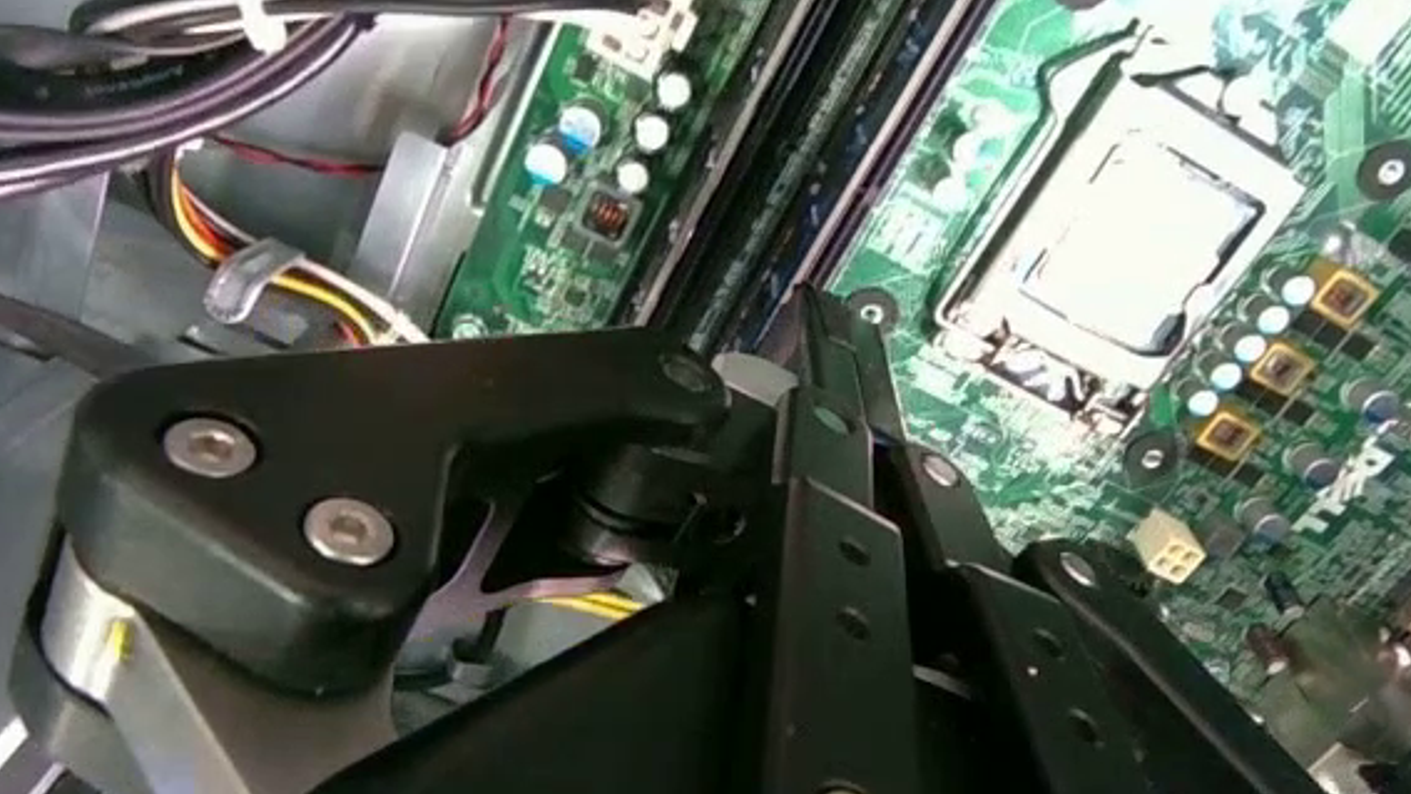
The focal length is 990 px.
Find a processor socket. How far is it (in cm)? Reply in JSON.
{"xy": [1145, 200], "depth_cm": 19.2}
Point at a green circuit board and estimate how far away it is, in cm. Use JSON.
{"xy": [1367, 56], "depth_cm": 18.3}
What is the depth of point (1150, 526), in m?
0.230
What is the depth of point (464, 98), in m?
0.200
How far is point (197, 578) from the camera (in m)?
0.067
